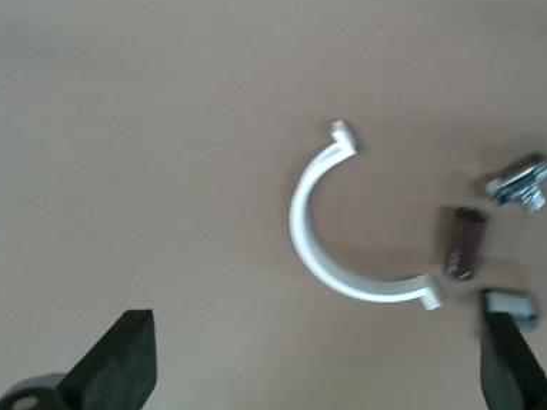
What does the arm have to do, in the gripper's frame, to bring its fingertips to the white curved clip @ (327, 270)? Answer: 1.4 centimetres to the left; 9.8 centimetres down; 35.0 centimetres forward
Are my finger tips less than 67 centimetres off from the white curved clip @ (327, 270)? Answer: Yes
